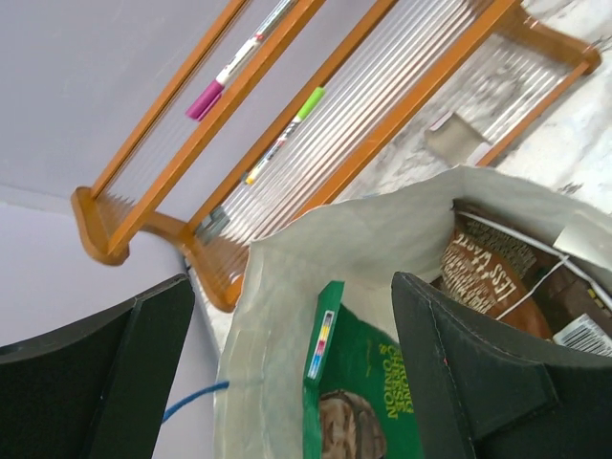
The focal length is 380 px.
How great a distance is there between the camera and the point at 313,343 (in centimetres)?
30.5

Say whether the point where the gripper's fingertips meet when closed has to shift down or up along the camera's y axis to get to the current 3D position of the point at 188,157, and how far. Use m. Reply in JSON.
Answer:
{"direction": "up", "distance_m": 0.085}

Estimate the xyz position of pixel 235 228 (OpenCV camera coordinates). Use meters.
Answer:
(-0.092, -0.008, 0.468)

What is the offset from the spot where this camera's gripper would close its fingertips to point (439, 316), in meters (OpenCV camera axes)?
(0.041, 0.003, -0.051)

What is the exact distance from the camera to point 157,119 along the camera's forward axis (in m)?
0.368

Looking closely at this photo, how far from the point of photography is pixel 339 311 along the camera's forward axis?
1.185ft

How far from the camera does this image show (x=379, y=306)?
49.6 centimetres

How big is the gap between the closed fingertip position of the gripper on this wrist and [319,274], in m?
0.221

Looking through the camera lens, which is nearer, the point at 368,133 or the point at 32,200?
the point at 368,133

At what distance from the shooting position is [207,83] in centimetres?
35.2

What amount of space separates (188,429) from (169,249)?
349 millimetres

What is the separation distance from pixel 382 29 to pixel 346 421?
1.336 ft

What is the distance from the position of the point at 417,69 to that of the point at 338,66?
0.320 ft

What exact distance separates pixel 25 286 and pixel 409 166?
0.534 meters

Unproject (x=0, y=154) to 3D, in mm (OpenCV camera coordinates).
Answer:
(-407, -106, 489)

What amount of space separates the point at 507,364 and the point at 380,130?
34.7cm

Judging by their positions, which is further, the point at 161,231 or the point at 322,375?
the point at 161,231

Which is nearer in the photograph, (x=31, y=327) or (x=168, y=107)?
(x=168, y=107)

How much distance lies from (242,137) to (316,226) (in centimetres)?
24.4

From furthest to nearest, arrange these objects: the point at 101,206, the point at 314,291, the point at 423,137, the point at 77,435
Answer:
the point at 423,137 > the point at 101,206 > the point at 314,291 > the point at 77,435

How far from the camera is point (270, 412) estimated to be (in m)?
0.296

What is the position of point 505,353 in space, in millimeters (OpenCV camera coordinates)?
(37, 22, 70)

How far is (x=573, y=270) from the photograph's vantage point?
9.15 inches

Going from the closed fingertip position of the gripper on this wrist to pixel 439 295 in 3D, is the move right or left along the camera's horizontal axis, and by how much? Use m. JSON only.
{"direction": "right", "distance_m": 0.046}

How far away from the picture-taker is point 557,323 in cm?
25.2

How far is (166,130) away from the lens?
1.200ft

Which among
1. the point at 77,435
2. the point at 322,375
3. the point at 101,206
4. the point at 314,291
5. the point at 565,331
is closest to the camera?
the point at 77,435
